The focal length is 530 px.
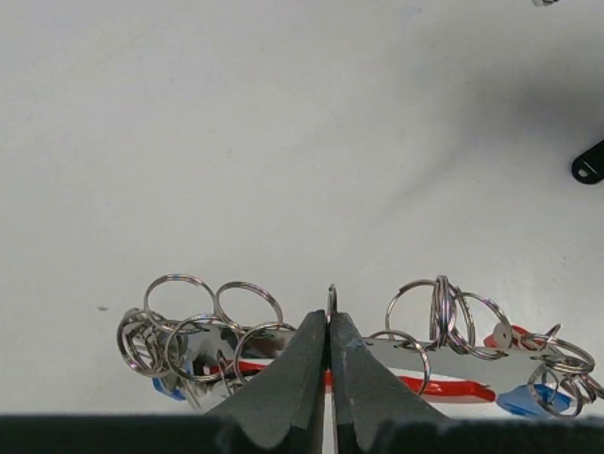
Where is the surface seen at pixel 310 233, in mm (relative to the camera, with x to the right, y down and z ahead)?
(6, 4, 341)

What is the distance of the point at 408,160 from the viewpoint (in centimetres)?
35.4

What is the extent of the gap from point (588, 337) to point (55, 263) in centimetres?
33.7

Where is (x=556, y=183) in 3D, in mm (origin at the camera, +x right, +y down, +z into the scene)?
(164, -28, 331)

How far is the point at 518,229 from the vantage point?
0.32 meters

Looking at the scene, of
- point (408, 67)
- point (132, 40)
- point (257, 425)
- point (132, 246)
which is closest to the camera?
point (257, 425)

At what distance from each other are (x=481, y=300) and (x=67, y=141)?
313 mm

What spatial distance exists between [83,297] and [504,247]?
10.55 inches

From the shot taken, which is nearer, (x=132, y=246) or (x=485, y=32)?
(x=132, y=246)

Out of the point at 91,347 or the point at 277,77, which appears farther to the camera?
the point at 277,77

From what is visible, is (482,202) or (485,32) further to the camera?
(485,32)

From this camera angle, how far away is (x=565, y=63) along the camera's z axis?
0.37m

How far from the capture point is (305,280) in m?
0.33

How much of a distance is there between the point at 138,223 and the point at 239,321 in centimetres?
10.2

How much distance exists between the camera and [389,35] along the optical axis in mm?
404

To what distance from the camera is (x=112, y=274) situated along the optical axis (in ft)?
1.14

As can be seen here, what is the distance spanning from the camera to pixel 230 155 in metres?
0.38

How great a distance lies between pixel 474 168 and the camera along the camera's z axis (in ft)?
1.13

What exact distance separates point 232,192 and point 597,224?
0.24 m

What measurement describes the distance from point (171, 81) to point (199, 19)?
64 millimetres

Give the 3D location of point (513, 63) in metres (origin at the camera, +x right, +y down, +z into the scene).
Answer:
(0.152, -0.117, 0.377)

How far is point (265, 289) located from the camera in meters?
0.33

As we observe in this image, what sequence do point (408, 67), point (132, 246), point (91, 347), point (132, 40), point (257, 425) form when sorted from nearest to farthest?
point (257, 425)
point (91, 347)
point (132, 246)
point (408, 67)
point (132, 40)
